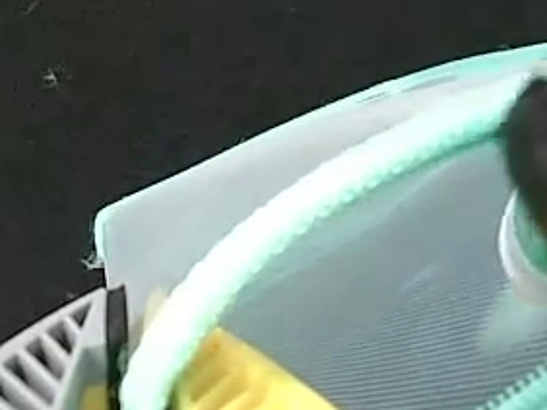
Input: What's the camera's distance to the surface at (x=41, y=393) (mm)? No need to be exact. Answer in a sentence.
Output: The estimated depth of the surface at (x=41, y=393) from the camera is 109 mm.
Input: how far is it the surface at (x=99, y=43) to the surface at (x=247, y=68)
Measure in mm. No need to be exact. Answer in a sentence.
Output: The estimated distance from the surface at (x=247, y=68) to the surface at (x=99, y=43) is 67 mm.
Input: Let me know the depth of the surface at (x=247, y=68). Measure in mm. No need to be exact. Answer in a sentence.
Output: The camera is separated from the surface at (x=247, y=68) by 364 mm.
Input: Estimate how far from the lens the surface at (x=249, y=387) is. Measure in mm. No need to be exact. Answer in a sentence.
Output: From the lens, the surface at (x=249, y=387) is about 112 mm away.
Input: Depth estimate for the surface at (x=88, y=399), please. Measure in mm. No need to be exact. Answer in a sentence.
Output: The z-distance from the camera to the surface at (x=88, y=399) is 114 mm.
